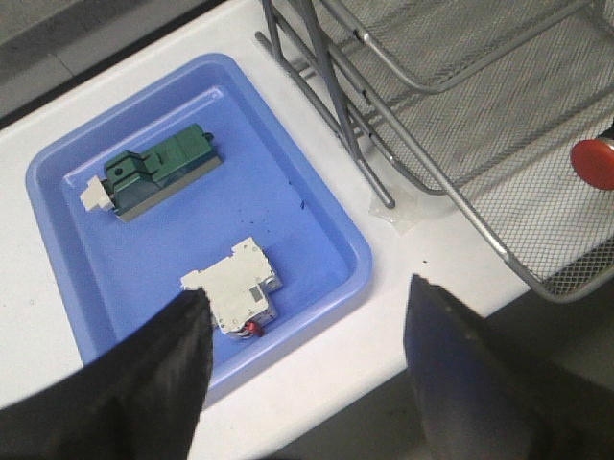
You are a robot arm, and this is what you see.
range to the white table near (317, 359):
39 cm
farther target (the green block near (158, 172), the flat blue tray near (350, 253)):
The green block
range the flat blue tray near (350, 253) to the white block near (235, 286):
10 cm
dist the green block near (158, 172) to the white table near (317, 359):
24 cm
